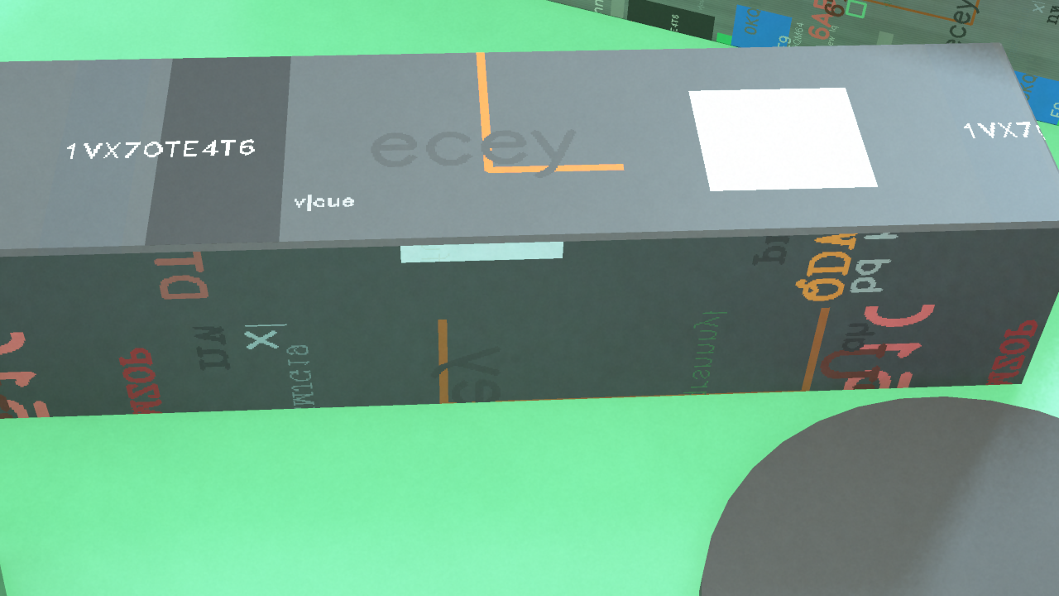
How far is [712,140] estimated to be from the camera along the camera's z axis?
0.248 m

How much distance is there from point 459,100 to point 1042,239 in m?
0.096

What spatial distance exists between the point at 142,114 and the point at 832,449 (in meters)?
0.125

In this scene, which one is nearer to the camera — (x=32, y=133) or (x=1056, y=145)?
(x=32, y=133)

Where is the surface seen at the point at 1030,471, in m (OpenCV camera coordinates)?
(0.081, 0.028, 0.247)

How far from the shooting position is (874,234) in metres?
0.235

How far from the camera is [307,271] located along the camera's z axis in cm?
23.3

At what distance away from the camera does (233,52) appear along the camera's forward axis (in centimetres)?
32.3

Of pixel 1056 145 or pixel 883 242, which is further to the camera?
pixel 1056 145

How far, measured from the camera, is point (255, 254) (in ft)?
0.753

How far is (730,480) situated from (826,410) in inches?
0.92

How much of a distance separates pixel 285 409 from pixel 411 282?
0.038m

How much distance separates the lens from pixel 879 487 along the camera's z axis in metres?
0.244

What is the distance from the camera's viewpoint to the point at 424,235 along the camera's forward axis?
0.757 ft

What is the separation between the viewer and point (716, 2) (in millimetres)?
322

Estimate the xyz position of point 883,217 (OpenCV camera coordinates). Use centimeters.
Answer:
(5.5, -1.2, 23.6)

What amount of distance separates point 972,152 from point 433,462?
10.1cm

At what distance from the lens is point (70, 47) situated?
323mm

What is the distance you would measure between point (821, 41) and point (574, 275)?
11.0cm

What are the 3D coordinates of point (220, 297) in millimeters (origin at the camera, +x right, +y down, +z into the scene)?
(-48, 0, 236)
